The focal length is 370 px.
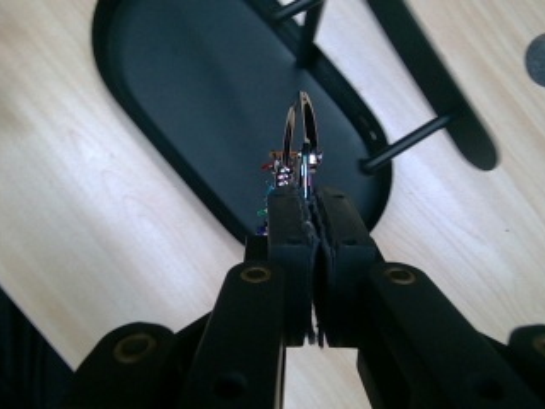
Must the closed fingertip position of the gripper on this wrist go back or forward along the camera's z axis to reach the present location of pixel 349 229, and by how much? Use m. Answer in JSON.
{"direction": "back", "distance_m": 0.027}

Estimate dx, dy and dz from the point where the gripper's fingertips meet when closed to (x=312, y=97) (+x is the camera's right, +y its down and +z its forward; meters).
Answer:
(0.026, -0.102, 0.219)

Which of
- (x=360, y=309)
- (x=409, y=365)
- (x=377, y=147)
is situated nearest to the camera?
(x=409, y=365)

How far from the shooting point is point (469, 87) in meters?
0.34

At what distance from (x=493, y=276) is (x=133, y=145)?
1.151 ft

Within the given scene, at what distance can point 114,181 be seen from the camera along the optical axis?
0.34 metres

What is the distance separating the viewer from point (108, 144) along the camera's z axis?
33.4 centimetres

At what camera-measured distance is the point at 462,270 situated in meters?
0.34

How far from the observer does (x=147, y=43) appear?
331 millimetres

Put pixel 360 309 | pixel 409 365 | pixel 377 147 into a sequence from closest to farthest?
pixel 409 365
pixel 360 309
pixel 377 147

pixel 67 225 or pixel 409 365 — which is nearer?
pixel 409 365

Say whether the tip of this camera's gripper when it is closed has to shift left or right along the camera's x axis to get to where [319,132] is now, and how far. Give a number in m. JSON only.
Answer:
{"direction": "right", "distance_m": 0.032}

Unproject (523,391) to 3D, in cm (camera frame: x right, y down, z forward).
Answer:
(3.2, 2.4, 4.6)

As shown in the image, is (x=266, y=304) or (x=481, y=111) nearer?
(x=266, y=304)

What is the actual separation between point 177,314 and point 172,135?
6.41 inches

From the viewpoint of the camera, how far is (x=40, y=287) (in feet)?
1.11

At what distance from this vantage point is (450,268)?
338mm

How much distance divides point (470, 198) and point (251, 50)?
240 millimetres

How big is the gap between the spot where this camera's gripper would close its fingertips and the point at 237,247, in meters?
0.23

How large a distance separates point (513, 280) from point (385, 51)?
24.1 centimetres

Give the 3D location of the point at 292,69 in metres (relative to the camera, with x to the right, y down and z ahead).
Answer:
(0.018, -0.121, 0.331)

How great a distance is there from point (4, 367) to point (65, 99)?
0.26 m

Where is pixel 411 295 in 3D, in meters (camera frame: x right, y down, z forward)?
(0.025, 0.017, 0.067)

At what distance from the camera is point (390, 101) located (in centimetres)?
33.4

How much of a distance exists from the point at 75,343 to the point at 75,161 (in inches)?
6.59

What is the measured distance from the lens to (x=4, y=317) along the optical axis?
36.0 cm

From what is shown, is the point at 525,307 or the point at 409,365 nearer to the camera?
the point at 409,365
